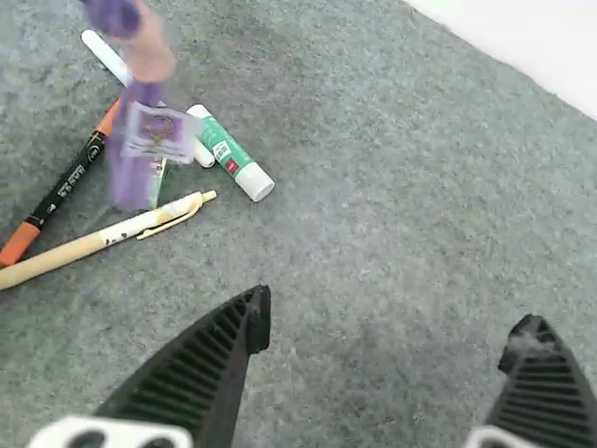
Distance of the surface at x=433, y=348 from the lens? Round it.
It's roughly 12 inches from the lens.
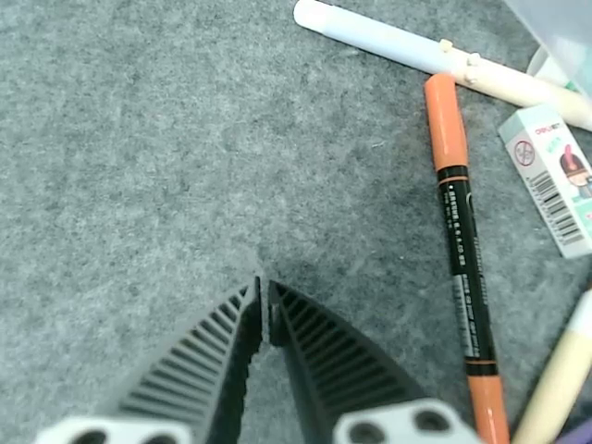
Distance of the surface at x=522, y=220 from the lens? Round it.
It's roughly 7 inches from the lens.
